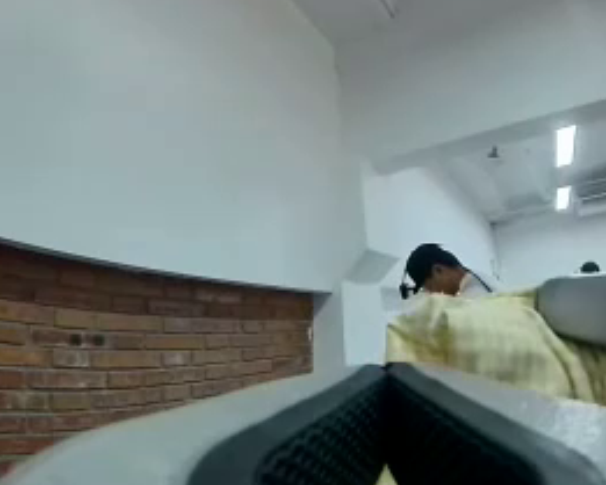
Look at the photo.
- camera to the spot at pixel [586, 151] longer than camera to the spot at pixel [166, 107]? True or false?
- True
